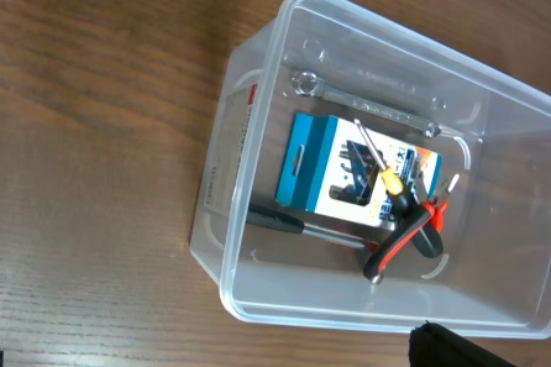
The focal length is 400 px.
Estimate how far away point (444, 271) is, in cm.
41.5
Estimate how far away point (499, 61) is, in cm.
41.2
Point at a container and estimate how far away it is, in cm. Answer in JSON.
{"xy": [521, 145], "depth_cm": 37.1}
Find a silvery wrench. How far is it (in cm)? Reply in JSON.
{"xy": [310, 85], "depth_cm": 32.9}
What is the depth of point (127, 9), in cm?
27.1
